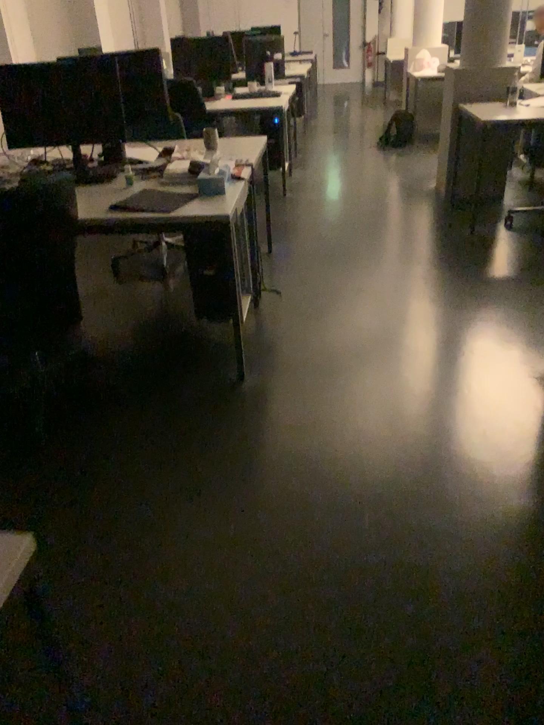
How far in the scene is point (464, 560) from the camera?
168 cm

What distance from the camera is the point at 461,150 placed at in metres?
4.56

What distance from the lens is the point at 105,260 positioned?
13.4 feet

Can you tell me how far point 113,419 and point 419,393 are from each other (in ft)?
4.07

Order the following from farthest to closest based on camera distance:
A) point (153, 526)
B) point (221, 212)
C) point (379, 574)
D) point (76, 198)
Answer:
point (76, 198) > point (221, 212) > point (153, 526) > point (379, 574)

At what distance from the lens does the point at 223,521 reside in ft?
6.14

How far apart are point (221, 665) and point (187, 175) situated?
2080 millimetres

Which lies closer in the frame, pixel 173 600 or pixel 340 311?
pixel 173 600

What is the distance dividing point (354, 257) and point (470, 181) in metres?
1.35

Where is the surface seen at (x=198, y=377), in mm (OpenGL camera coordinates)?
(-322, -98, -2654)

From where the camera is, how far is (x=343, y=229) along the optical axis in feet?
14.4

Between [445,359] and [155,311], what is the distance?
1.57 metres

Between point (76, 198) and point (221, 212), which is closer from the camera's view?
point (221, 212)

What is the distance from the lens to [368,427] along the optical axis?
225 cm

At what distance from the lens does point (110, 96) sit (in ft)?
9.06

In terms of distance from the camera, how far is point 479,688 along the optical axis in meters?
1.36

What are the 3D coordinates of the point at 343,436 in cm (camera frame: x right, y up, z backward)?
(27, -30, -222)

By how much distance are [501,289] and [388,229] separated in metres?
1.25

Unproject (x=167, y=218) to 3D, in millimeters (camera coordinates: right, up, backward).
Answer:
(-408, 538, -2354)

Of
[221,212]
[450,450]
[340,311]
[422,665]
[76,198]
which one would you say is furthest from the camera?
[340,311]

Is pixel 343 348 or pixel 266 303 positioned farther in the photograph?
pixel 266 303

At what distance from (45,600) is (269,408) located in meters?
1.08

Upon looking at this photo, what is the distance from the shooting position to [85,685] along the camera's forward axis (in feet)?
4.68
